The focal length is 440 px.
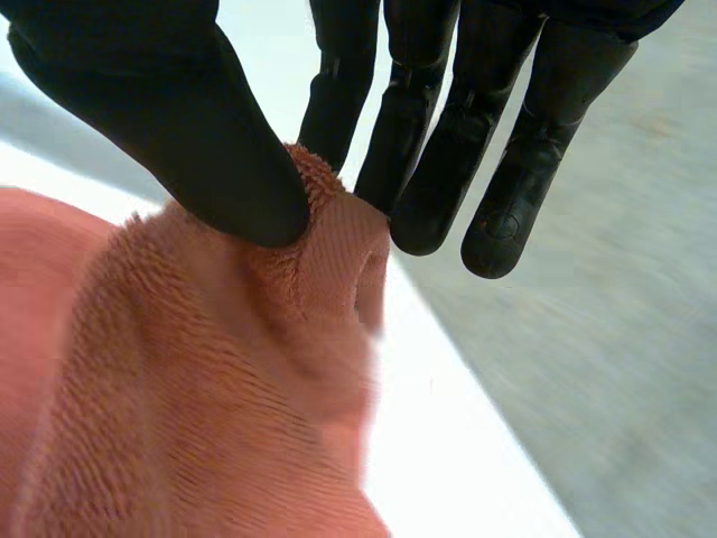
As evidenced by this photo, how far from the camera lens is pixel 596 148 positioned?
2.066ft

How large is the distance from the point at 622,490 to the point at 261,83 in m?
0.71

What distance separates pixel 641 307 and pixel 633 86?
0.32 metres

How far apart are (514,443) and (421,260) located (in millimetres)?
331

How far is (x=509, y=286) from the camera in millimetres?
650

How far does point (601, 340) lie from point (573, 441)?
12.8 centimetres

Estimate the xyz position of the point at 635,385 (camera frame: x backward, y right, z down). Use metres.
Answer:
(-0.507, 0.326, 0.139)

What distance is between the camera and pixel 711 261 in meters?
0.50

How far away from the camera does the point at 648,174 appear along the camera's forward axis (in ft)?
1.88

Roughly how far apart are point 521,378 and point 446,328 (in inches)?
5.44

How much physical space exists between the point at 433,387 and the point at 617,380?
223mm

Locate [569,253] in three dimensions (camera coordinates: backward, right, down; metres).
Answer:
(-0.606, 0.297, -0.016)

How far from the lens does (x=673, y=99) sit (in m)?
0.58

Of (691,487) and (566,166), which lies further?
(566,166)

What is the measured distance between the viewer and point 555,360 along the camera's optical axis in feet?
1.88

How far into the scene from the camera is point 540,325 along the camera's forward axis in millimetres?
602

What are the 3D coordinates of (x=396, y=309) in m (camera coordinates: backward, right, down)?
(-0.610, 0.057, 0.061)

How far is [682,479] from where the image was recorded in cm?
45.4

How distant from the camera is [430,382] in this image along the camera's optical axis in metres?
0.51
